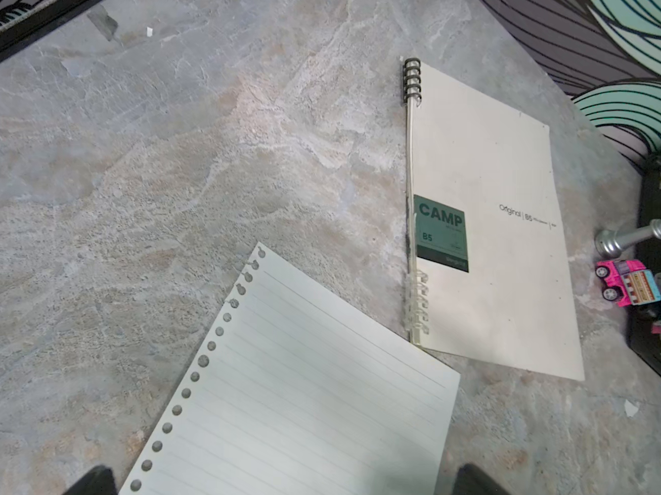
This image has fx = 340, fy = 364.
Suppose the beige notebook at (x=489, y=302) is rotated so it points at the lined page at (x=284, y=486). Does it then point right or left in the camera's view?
left

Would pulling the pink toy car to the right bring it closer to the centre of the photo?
no

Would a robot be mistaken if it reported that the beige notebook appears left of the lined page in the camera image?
yes

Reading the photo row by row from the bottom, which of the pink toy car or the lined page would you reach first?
the lined page

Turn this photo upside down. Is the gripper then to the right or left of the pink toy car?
right

